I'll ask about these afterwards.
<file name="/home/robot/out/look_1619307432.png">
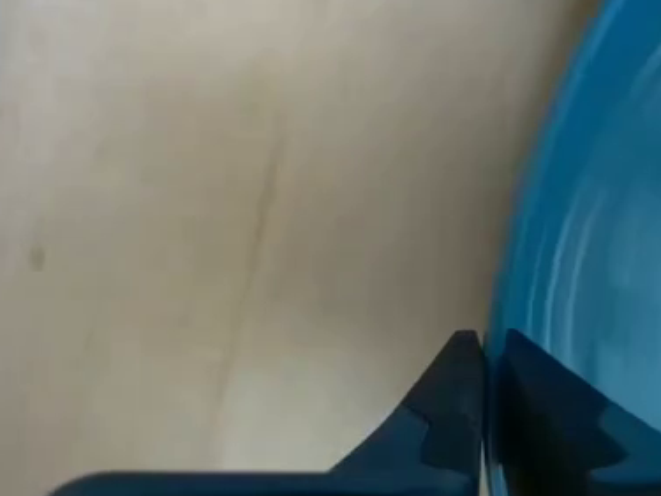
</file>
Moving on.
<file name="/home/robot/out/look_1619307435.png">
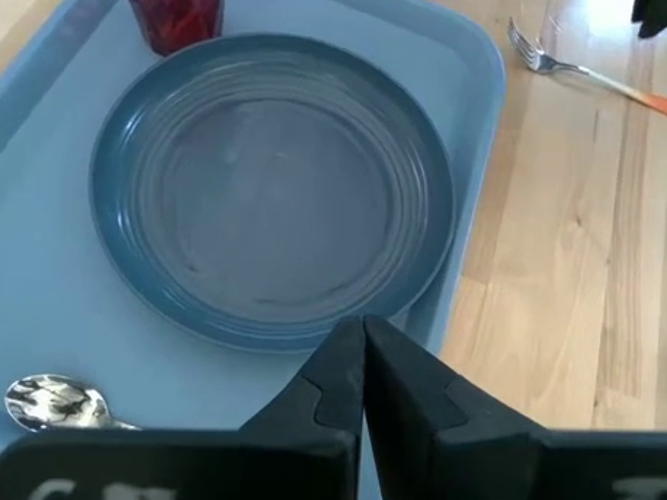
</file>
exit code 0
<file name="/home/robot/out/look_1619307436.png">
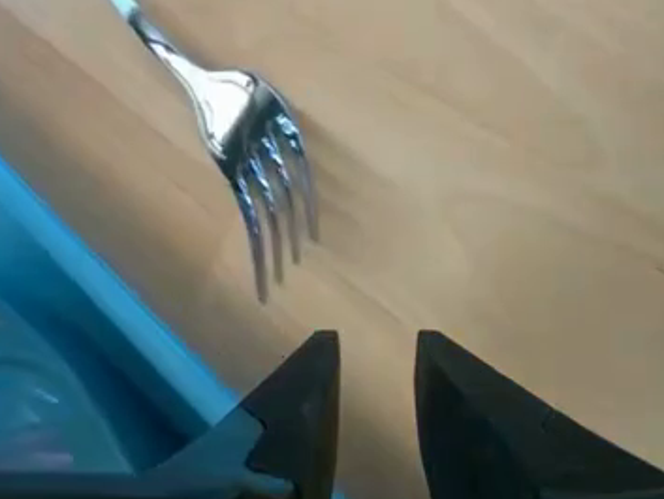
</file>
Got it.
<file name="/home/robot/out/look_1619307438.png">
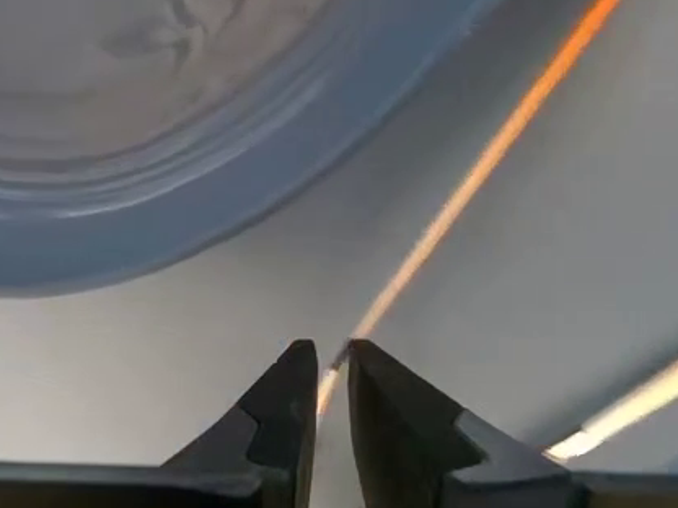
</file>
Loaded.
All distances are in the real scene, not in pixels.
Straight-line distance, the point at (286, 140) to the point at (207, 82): 2.1 centimeters.
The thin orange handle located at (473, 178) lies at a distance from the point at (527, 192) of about 1.0 centimeters.
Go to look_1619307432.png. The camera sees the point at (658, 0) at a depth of 10.4 centimeters.
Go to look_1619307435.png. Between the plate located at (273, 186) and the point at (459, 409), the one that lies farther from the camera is the plate located at (273, 186).
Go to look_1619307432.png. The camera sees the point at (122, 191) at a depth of 10.7 centimeters.
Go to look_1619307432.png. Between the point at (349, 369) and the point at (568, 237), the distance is 5.5 centimeters.
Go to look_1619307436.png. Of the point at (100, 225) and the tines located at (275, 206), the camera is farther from the point at (100, 225).
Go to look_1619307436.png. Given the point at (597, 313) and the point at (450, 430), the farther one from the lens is the point at (597, 313).
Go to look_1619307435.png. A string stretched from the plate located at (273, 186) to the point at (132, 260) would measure 11.2 centimeters.
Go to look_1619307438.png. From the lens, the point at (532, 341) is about 11.3 centimeters away.
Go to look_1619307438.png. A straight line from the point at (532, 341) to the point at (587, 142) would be 4.0 centimeters long.
